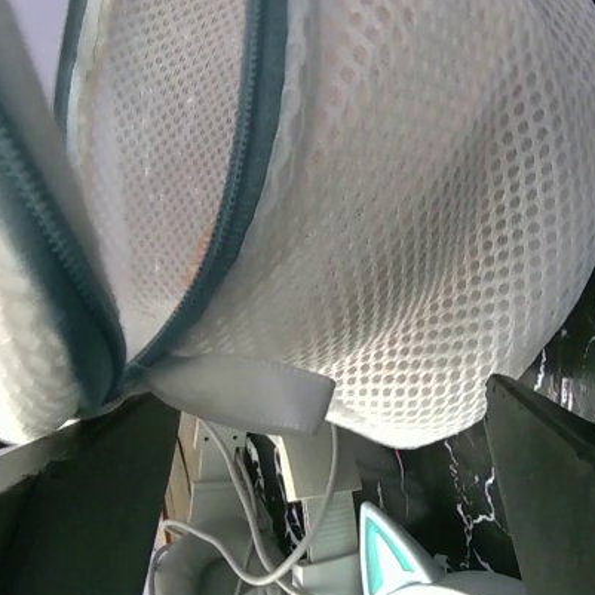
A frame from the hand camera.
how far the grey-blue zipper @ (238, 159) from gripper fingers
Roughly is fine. About 67 mm.
